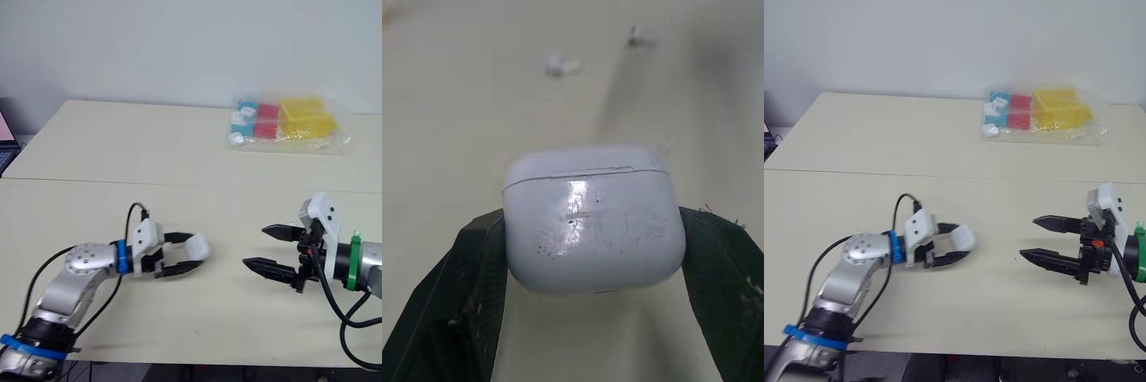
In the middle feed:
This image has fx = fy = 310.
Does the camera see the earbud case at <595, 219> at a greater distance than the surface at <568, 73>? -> Nope
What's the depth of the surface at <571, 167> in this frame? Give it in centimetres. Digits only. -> 9.2
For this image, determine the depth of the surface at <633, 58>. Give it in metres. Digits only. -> 0.288
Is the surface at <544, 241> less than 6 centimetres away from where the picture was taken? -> Nope
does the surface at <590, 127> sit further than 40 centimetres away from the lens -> Nope
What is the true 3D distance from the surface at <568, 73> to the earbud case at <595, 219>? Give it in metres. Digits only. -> 0.223
